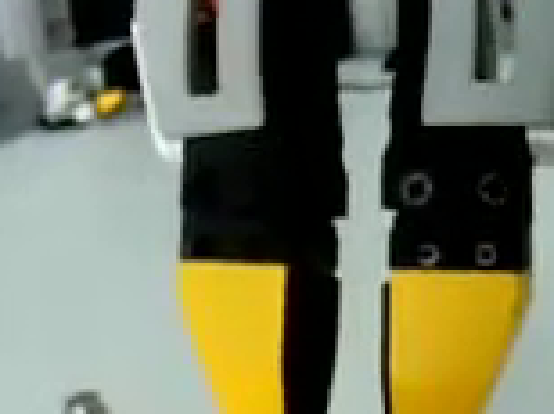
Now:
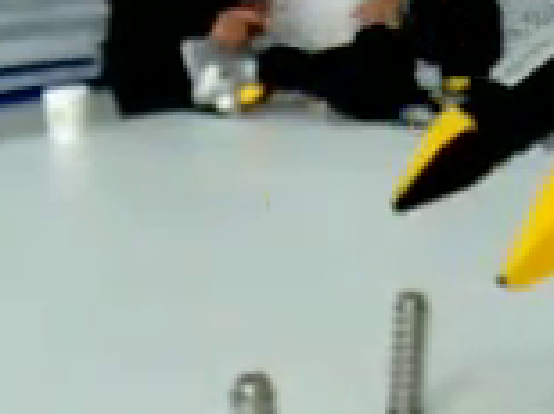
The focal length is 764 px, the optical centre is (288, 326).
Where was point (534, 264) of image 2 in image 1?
moved
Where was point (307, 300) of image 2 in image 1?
[161, 303]
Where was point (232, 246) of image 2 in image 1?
[85, 262]
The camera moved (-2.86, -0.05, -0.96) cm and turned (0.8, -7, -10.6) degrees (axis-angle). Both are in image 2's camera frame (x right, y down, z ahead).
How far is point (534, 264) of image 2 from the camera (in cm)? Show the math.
Same point in image 1: it moved, so can't triangulate
Depth ≈ 23.1 cm
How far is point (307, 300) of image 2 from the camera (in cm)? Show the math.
Same point in image 1: (161, 303)
Lens distortion: small
With the camera's turn undone = (161, 303) rotated by (-0.8, 7, 10.6) degrees = (260, 300)
Parallax in x = 260 − 307 = -47 px
Pixels from centre = 260 − 288 = -28 px
Depth = (focal length × move right − pixels from centre × move ahead) ÷ parallax = (764 × (-2.86) − (-28) × (-0.96)) ÷ (-47) = (-2185.04 − 26.88) ÷ (-47) = -2211.92 ÷ (-47) = 47.1 cm
